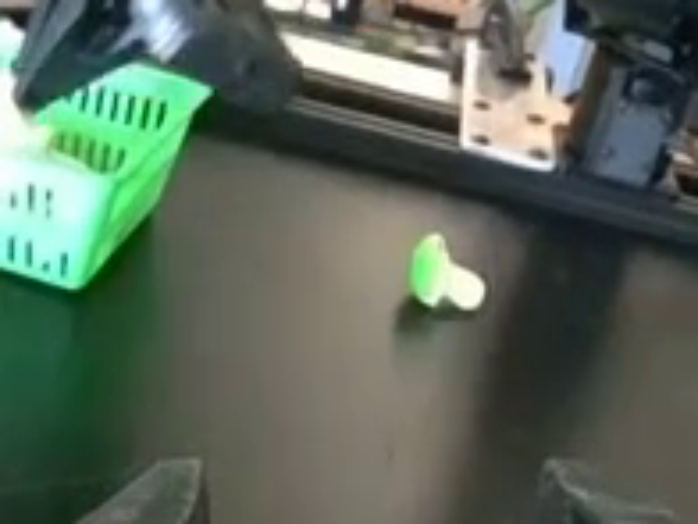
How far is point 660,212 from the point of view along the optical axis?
1.956 feet

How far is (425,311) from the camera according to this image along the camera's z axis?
0.481m

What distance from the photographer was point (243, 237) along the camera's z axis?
0.503 m

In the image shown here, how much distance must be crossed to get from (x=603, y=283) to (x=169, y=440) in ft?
0.817

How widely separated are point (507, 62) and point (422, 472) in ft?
1.319

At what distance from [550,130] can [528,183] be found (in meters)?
0.058

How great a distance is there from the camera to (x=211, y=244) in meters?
0.494

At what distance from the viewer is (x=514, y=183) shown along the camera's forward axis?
1.975ft

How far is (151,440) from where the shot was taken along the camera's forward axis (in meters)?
0.369

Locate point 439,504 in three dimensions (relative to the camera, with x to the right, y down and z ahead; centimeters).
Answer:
(2.9, 7.9, 37.4)

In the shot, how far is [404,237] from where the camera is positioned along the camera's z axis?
537mm

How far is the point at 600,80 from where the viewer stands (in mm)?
600

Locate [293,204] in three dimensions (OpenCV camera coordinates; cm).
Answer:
(-2.7, -2.6, 54.2)

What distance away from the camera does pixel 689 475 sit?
0.421 m

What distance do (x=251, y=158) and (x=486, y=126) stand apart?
13.7cm

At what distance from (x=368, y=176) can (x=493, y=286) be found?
10.7 cm

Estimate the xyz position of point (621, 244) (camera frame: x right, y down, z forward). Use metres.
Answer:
(0.135, -0.008, 0.586)
